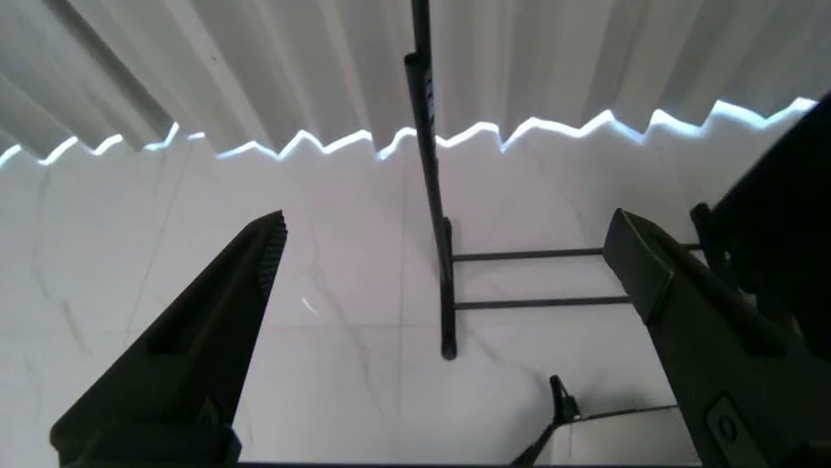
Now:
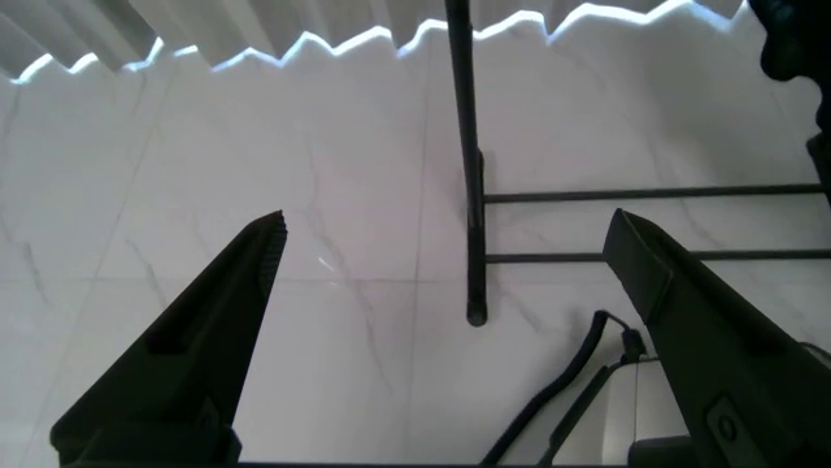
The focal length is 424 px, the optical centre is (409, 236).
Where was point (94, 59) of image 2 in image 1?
[118, 140]
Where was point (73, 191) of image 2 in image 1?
[104, 255]
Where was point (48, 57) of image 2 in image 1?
[74, 140]
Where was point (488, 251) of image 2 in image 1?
[457, 300]
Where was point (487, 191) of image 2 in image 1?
[455, 252]
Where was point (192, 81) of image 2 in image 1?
[207, 158]
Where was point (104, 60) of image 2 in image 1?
[128, 140]
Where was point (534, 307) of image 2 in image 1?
[493, 344]
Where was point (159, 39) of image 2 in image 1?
[175, 124]
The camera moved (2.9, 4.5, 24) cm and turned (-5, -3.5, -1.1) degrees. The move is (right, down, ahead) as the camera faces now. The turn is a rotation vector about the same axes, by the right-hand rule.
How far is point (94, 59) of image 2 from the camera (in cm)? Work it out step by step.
Match in image 1: (118, 140)
Lens distortion: small
Without the rotation = (118, 140) rotated by (5, 3.5, 1.1) degrees = (150, 100)
Disparity in x = 150 - 94 = 56 px
Pixels from centre = 150 - 409 = -259 px
Depth = (focal length * move right - pixels from centre * move ahead) / disparity = (424 * 2.9 - (-259) * 24) / 56 = (1229.6 - (-6216)) / 56 = 7445.6 / 56 = 133.0 cm
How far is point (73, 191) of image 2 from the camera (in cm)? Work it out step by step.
Match in image 1: (104, 255)
Lens distortion: small
Without the rotation = (104, 255) rotated by (5, 3.5, 1.1) degrees = (142, 213)
Disparity in x = 142 - 73 = 69 px
Pixels from centre = 142 - 409 = -267 px
Depth = (focal length * move right - pixels from centre * move ahead) / disparity = (424 * 2.9 - (-267) * 24) / 69 = (1229.6 - (-6408)) / 69 = 7637.6 / 69 = 110.7 cm
